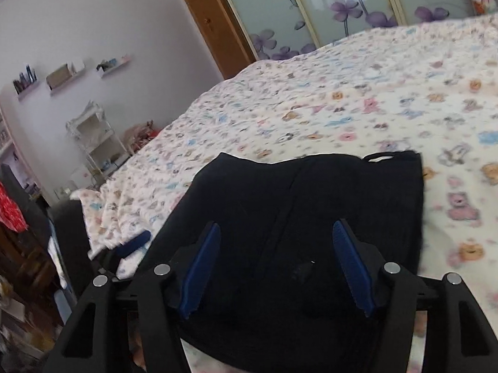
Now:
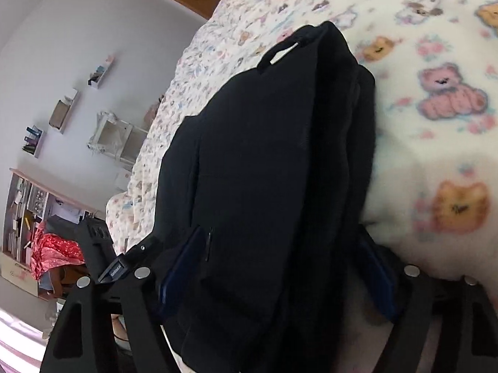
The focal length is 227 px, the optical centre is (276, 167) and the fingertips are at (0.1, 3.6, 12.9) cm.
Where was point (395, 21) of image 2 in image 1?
[436, 160]
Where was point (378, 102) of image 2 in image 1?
[424, 205]
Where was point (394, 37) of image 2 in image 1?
[434, 170]
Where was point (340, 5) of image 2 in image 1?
[397, 133]
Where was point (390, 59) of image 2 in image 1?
[431, 182]
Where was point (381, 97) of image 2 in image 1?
[426, 202]
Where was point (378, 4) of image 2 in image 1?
[425, 144]
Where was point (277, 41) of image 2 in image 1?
[341, 138]
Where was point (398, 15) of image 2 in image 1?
[438, 157]
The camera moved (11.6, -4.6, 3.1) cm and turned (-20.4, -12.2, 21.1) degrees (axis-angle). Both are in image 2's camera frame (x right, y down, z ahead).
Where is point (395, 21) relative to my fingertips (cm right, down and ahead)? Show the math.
In image 1: (436, 160)
Lens distortion: too large to triangulate
Depth by eye ≈ 11.7 cm
Right of the camera ≈ 8.3 cm
Down from the camera ≈ -10.2 cm
From the fingertips = (right, down, depth) − fingertips = (8.3, -10.2, 11.7) − (0.1, 3.6, 12.9) = (8.2, -13.8, -1.2) cm
Between the fingers? no
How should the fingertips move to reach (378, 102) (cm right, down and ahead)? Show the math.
In image 1: (424, 205)
Lens distortion: too large to triangulate
Depth by eye ≈ 11.0 cm
Right of the camera ≈ 5.5 cm
Down from the camera ≈ -3.5 cm
From the fingertips = (right, down, depth) − fingertips = (5.5, -3.5, 11.0) − (0.1, 3.6, 12.9) = (5.4, -7.1, -1.9) cm
Between the fingers? no
